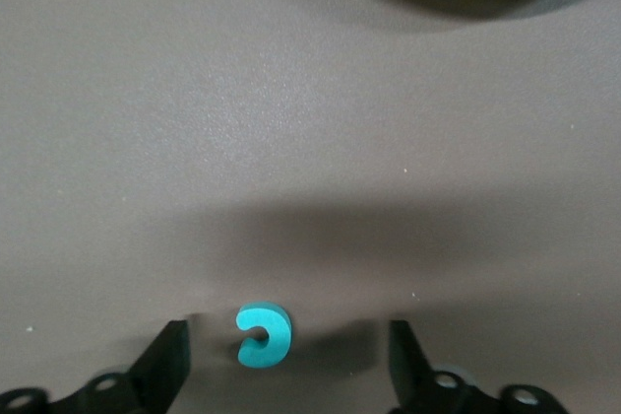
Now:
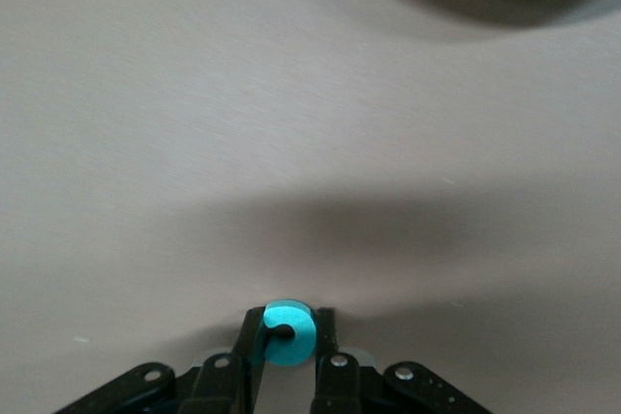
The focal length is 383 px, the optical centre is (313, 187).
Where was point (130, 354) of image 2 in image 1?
[82, 345]
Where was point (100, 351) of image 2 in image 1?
[51, 342]
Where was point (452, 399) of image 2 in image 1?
on the gripper
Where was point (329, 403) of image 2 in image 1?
on the gripper
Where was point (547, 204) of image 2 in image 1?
[502, 195]
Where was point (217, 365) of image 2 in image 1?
on the gripper
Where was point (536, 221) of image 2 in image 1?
[492, 212]
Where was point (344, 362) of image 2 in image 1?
on the gripper
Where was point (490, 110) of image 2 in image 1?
[445, 101]
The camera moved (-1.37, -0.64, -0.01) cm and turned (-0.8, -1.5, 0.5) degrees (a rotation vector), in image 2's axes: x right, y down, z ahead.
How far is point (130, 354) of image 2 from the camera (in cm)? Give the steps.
In image 1: (82, 345)
Lens distortion: small
With the camera's turn undone = (82, 345) rotated by (0.8, 1.5, -0.5) degrees = (98, 338)
Shift in x = 98 - 130 = -32 px
Pixels from centre = 98 - 313 = -215 px
Depth = (focal length * move right - pixels from centre * move ahead) / shift = (383 * (-1.37) - (-215) * (-0.01)) / (-32) = (-524.71 - 2.15) / (-32) = -526.86 / (-32) = 16.5 cm
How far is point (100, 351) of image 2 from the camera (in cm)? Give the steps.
In image 1: (51, 342)
Lens distortion: small
With the camera's turn undone = (51, 342) rotated by (0.8, 1.5, -0.5) degrees = (68, 335)
Shift in x = 68 - 100 = -32 px
Pixels from centre = 68 - 313 = -245 px
Depth = (focal length * move right - pixels from centre * move ahead) / shift = (383 * (-1.37) - (-245) * (-0.01)) / (-32) = (-524.71 - 2.45) / (-32) = -527.16 / (-32) = 16.5 cm
